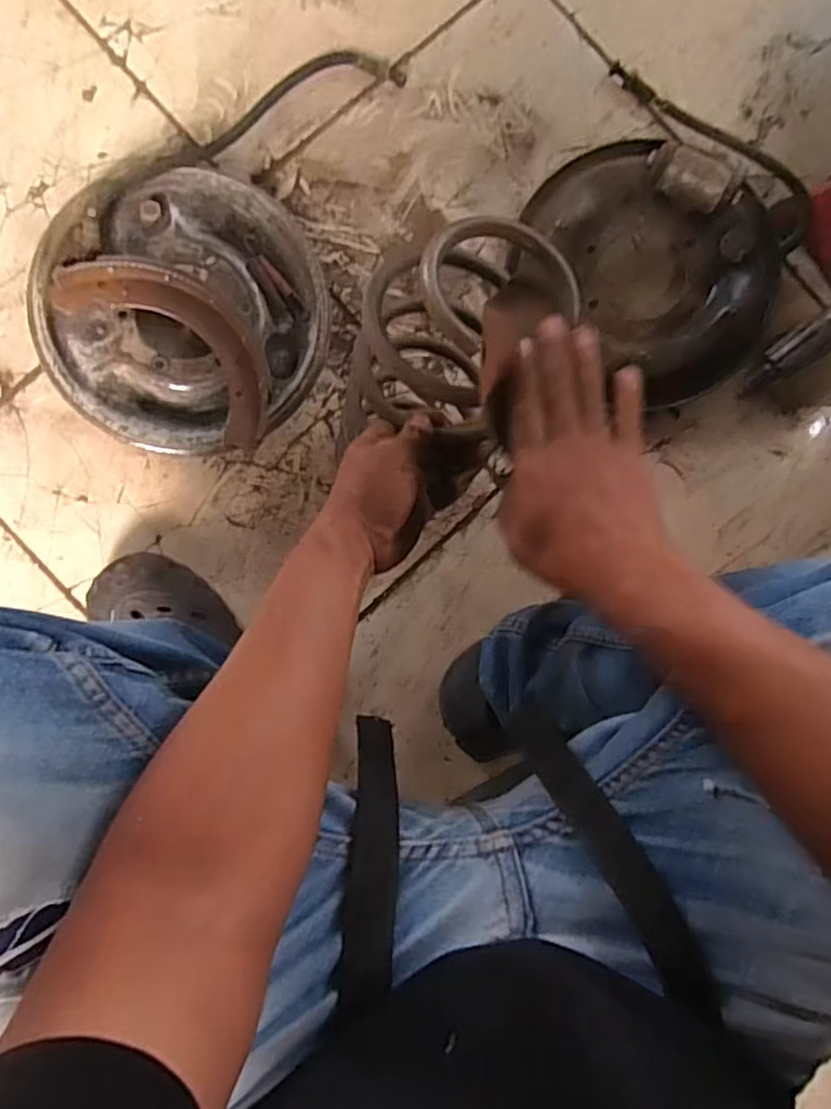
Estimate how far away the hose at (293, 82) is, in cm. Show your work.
Endpoints: (198, 149), (401, 69)
Real size ~ 22.9 cm
Apparent size = sqrt((401 - 198)**2 + (149 - 69)**2) = 218 px
Focal length ~ 660 px
Distance from the camera = focal length * real size / apparent size = 660 * 22.9 / 218 = 69.3 cm
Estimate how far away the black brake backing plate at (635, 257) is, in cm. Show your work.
Endpoints: (595, 148), (732, 374)
Real size ~ 27.1 cm
Apparent size = sqrt((732 - 595)**2 + (374 - 148)**2) = 264 px
Distance from the camera = focal length * real size / apparent size = 660 * 27.1 / 264 = 67.8 cm
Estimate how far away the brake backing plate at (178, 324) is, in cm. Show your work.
Endpoints: (26, 305), (330, 305)
Real size ~ 30.1 cm
Apparent size = 330 - 26 = 304 px
Distance from the camera = focal length * real size / apparent size = 660 * 30.1 / 304 = 65.3 cm
